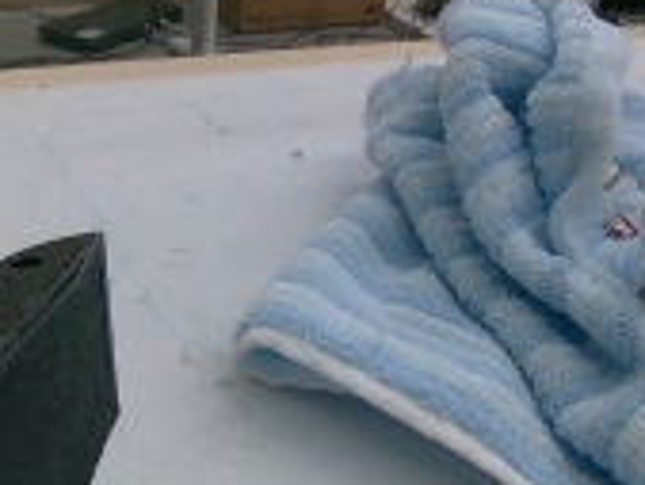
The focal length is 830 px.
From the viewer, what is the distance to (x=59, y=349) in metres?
0.085

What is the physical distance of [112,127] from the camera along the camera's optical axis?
342 millimetres

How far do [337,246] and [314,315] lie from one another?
0.123ft

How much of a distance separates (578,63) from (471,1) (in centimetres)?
4.6

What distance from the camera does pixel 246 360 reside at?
22.0cm

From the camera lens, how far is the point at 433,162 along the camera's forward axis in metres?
0.258

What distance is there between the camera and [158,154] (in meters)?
0.327

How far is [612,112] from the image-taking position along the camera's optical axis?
0.231m

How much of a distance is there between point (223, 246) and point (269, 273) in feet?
0.067

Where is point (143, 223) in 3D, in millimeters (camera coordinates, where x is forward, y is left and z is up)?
(281, 61, 6)

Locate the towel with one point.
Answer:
(536,250)

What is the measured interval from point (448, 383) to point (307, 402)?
3.9cm

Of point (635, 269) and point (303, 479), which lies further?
point (635, 269)

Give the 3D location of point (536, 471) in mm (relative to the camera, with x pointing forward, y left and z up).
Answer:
(190, -49, -52)

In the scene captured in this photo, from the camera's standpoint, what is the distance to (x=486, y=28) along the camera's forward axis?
251 millimetres

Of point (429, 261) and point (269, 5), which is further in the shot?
point (269, 5)

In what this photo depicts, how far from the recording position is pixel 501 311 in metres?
0.225

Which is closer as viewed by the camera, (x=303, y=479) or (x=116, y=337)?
(x=303, y=479)
